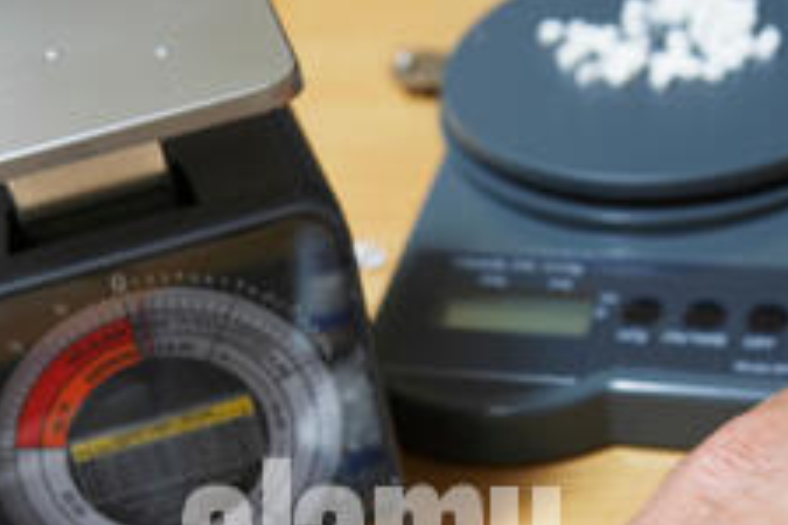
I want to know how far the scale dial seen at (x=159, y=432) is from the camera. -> 67.1 cm.
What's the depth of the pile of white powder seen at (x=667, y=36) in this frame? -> 76.7 cm.
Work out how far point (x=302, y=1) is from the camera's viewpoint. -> 90.4 cm.
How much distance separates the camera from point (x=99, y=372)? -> 65.7 cm.
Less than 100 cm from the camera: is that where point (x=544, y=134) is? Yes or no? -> Yes.
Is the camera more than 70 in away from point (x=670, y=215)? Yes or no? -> No.
